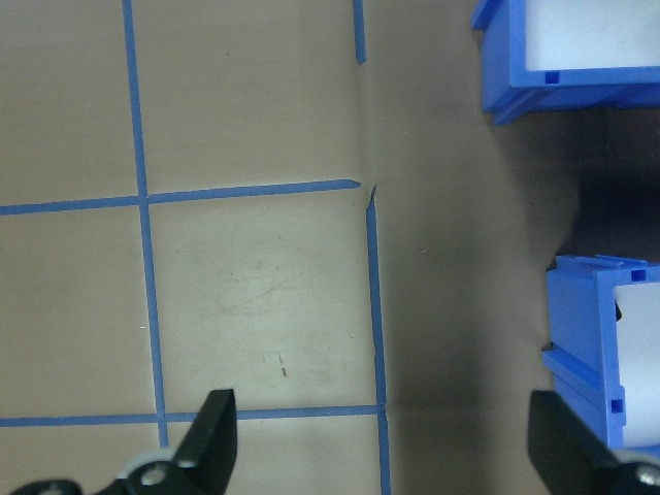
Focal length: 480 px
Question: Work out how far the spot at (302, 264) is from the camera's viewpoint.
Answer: 0.496 meters

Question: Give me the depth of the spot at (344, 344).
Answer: 0.497 meters

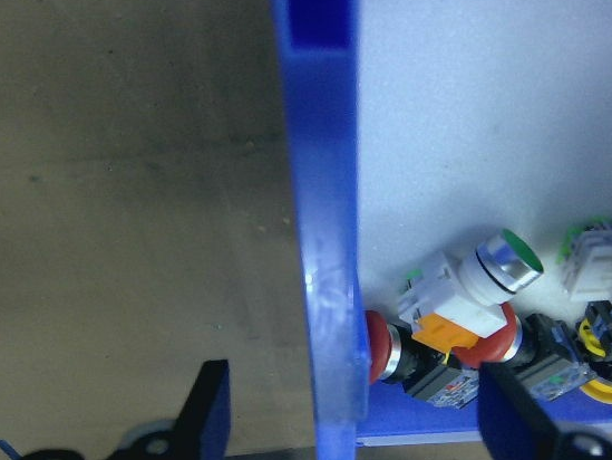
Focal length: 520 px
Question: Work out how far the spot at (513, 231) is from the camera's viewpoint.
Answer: 0.263 meters

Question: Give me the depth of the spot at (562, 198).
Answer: 0.250 meters

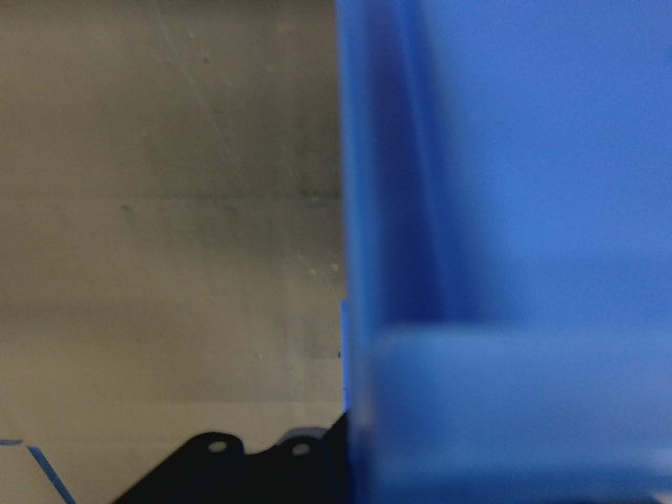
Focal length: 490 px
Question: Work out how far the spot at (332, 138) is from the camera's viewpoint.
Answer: 0.249 meters

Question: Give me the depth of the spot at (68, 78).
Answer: 0.228 meters

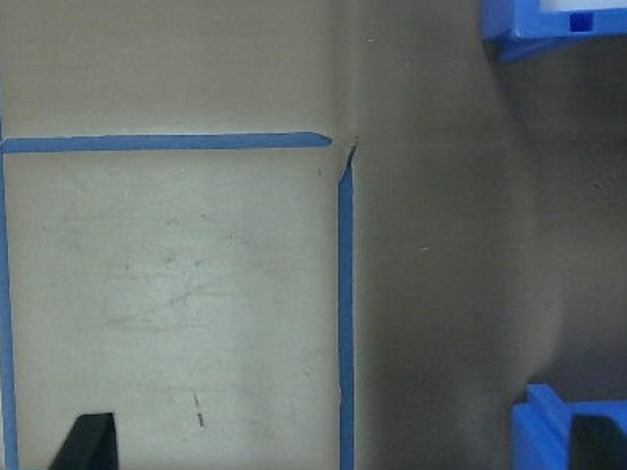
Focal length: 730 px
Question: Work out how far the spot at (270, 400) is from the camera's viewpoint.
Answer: 0.509 meters

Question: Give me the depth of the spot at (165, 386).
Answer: 0.510 meters

